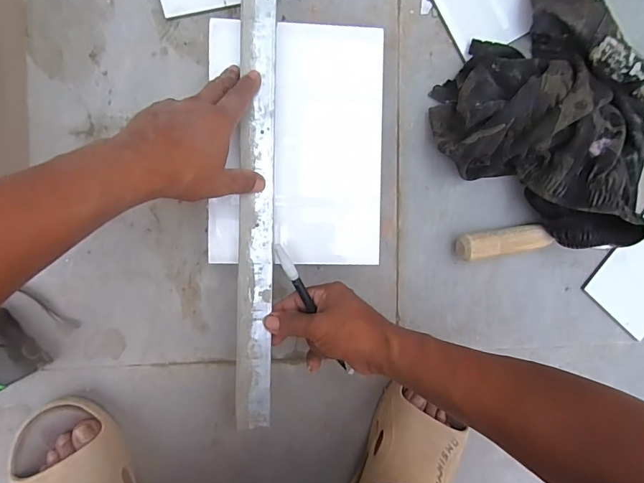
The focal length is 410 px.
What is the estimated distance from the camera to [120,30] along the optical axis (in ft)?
1.54

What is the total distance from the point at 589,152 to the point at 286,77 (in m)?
0.34

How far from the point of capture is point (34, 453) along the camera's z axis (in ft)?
1.44

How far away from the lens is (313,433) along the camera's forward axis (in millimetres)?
507

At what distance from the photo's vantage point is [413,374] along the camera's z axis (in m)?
0.35

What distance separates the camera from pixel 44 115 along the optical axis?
0.46m

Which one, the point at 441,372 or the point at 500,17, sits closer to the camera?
the point at 441,372

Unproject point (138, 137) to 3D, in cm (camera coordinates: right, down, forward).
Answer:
(-13.3, -7.5, 30.4)

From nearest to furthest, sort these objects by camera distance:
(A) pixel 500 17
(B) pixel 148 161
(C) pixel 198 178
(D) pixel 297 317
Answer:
(B) pixel 148 161
(C) pixel 198 178
(D) pixel 297 317
(A) pixel 500 17

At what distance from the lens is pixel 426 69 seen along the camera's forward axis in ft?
1.66

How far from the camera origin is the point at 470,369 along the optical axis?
31.5 cm

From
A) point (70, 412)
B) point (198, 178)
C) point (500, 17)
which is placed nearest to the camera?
point (198, 178)

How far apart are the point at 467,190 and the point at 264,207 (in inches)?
10.29

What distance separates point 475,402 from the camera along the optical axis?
307 mm

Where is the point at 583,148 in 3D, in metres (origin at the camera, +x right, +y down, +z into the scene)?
(0.283, -0.101, 0.439)

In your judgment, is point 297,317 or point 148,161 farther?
point 297,317

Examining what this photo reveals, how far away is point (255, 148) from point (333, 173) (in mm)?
86

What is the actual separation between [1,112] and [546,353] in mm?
681

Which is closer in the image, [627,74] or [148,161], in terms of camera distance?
[148,161]

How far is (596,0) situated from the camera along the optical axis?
17.71 inches

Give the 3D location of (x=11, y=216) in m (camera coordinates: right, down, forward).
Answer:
(-0.170, -0.014, 0.232)

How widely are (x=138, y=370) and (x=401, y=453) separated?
0.31m

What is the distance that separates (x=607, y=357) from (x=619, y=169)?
255 mm
